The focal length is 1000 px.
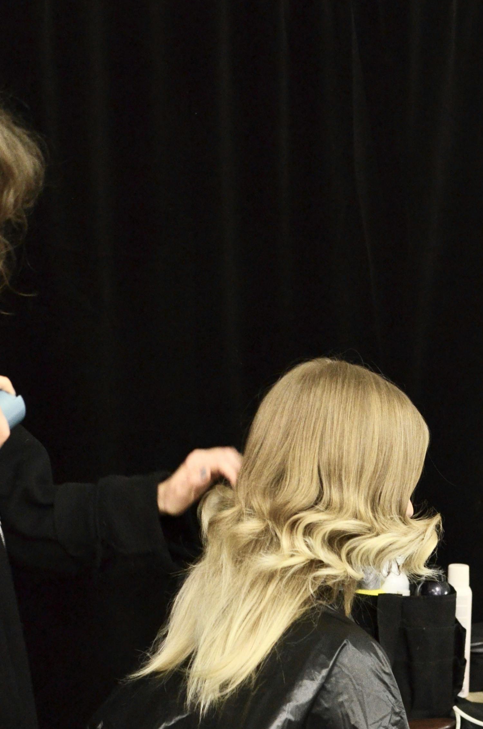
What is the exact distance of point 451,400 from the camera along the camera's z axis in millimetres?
2398

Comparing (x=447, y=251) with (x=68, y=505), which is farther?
(x=447, y=251)

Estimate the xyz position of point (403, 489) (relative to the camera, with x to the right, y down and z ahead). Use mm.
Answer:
(230, 177, 1409)

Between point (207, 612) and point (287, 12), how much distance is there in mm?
1435

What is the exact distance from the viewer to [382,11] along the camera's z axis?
2329 millimetres

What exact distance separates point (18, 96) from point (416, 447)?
1.17 metres

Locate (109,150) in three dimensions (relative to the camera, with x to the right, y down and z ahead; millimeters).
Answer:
(-280, -451, 2135)

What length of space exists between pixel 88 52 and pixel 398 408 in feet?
3.70

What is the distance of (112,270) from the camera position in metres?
2.13

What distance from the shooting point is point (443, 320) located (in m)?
2.40

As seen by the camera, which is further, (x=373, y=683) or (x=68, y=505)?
(x=68, y=505)

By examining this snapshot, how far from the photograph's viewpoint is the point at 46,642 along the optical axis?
2092 mm

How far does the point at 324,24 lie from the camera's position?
2.27 metres

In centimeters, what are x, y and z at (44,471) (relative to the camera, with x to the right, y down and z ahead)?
(-31, 17, 153)

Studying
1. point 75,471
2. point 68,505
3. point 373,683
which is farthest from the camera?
point 75,471

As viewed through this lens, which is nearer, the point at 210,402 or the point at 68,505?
the point at 68,505

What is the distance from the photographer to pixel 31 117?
207 centimetres

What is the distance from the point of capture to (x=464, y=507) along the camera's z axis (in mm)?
2408

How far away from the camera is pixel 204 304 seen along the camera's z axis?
2198mm

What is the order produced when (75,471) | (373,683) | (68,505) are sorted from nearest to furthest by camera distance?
(373,683)
(68,505)
(75,471)

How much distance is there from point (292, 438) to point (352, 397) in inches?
4.0

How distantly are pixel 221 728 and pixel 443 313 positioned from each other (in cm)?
140

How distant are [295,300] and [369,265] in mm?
188
